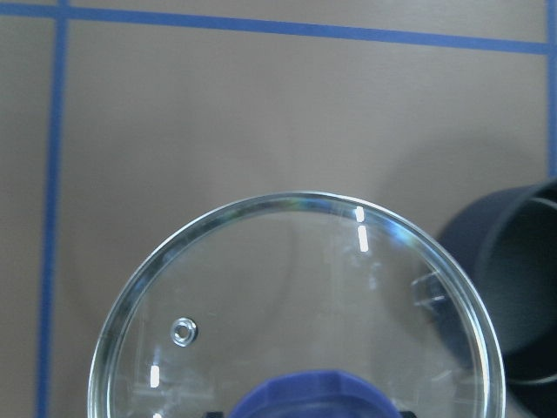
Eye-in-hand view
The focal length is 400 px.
* **the spot at x=445, y=180 or the spot at x=476, y=390 in front:** The spot at x=476, y=390
* **the spot at x=506, y=152 camera distance:** 330 millimeters
* **lens-to-spot at x=478, y=169 distance:** 329 millimeters
* **sensor-to-spot at x=240, y=99 distance:** 321 millimeters
* **the spot at x=253, y=107 depth:** 321 millimeters
* **the spot at x=263, y=17 range from camera:** 324 millimeters
